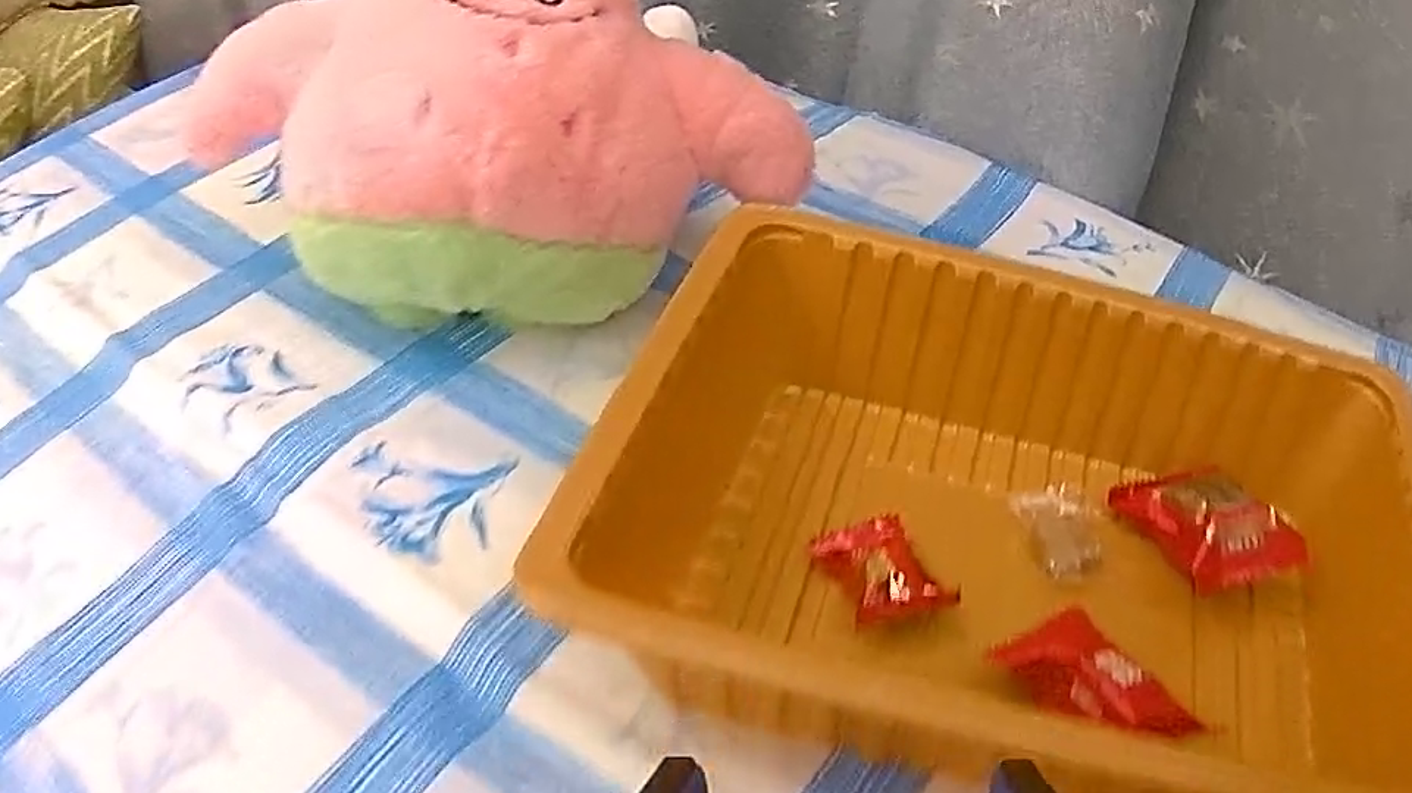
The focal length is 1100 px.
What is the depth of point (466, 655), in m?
0.326
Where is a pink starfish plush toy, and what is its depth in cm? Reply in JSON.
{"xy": [494, 146], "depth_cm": 34.2}
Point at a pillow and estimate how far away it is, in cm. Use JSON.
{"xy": [77, 59], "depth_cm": 78.9}
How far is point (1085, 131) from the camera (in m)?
0.560
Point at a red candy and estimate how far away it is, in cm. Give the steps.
Location: (1220, 536)
Edges: (1174, 564), (1243, 490)
Apparent size = √((1243 − 1174)² + (564 − 490)²) = 101 px
Real size ≈ 3.6 cm
Depth = focal length × real size ÷ apparent size = 1100 × 3.6 ÷ 101 = 39.2 cm
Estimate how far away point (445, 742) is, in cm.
30.5
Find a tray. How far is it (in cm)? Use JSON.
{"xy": [827, 370], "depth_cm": 42.8}
